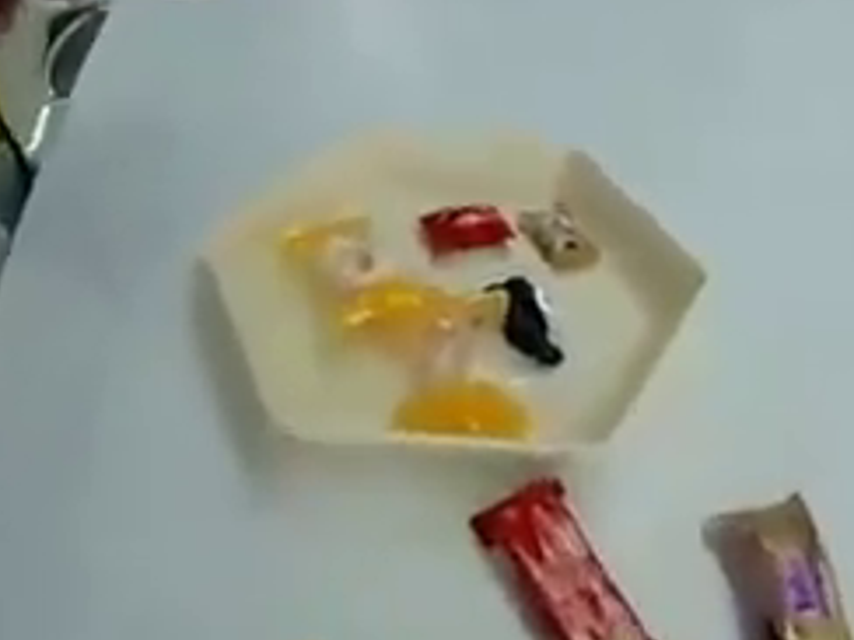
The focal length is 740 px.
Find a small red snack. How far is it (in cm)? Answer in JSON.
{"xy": [470, 229], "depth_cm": 35.0}
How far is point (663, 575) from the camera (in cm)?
24.8
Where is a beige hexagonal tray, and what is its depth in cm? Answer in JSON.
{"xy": [330, 389], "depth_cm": 29.2}
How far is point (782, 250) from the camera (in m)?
0.392
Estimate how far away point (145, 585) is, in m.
0.229
